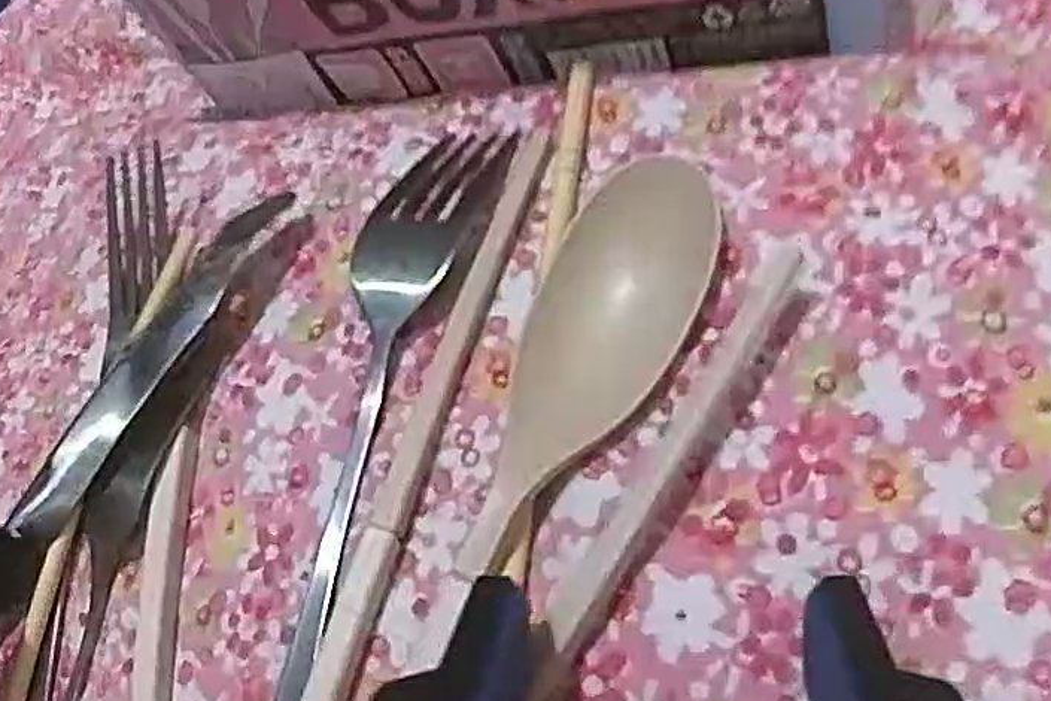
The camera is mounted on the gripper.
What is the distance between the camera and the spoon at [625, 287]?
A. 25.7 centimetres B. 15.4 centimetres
B
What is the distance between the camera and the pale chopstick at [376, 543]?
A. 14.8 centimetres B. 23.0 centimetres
A
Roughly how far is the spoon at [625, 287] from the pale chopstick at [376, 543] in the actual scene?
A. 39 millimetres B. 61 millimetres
B
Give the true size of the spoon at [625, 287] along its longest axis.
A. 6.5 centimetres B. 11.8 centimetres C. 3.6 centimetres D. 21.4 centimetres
A
